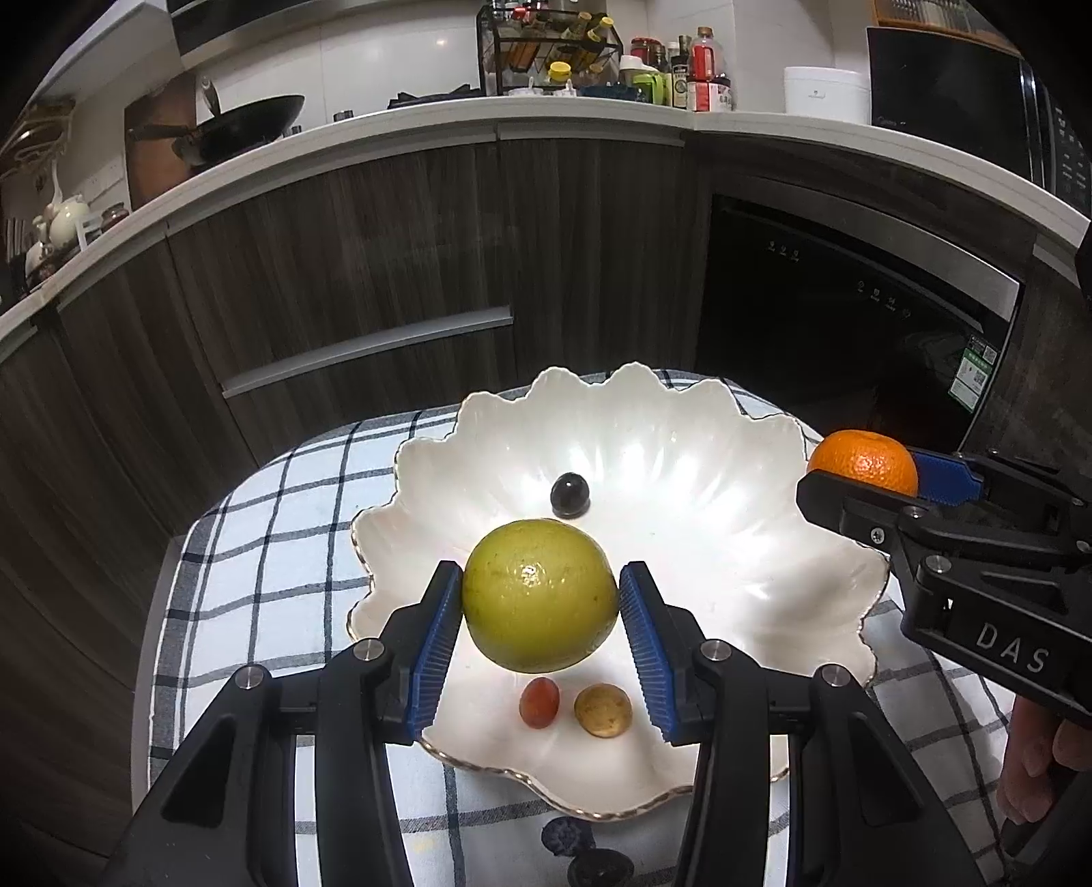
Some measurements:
In a right-to-left scan of the image, is the scalloped white ceramic bowl at (x=751, y=492) met after or before the midpoint?
Answer:
before
If the only one of the dark grape at (x=570, y=495) and the yellow-green round fruit at (x=541, y=594) left unmoved is the one nearest the lens, is the dark grape at (x=570, y=495) left unmoved?
Answer:
no
A vertical line starts at the photo's centre and slides sideways. To reach a side edge without ever crossing the scalloped white ceramic bowl at (x=751, y=492), which way should it slide, right or left?
Answer:
left
